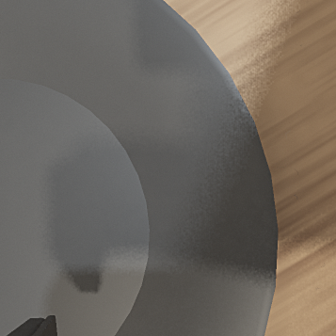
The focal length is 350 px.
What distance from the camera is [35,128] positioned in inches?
5.51

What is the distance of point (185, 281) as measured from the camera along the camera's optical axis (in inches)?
4.84

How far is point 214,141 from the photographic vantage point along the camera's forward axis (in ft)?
0.392

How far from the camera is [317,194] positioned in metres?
0.129

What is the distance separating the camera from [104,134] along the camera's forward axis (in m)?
0.137

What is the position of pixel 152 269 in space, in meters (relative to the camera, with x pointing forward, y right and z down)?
(0.129, -0.005, 0.038)

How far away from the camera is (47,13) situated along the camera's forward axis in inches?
5.23

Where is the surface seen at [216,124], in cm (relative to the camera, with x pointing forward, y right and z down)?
(11.9, 1.7, -1.5)

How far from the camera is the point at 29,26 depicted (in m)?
0.135

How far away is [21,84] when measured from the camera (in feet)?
0.466

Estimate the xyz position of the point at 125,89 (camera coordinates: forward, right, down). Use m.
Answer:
(0.131, -0.015, -0.028)

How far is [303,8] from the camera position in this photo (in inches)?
5.29
